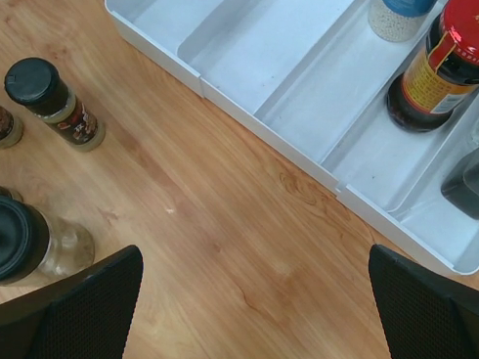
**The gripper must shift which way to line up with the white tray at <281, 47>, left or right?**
It's right for the white tray at <281, 47>.

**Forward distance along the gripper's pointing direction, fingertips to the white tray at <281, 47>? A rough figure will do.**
Looks like 32 cm.

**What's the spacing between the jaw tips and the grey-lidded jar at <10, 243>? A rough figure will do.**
Close to 20 cm.

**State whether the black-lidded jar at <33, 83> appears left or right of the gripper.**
I'd say left.

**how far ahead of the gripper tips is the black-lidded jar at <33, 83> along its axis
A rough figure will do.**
Looks like 18 cm.

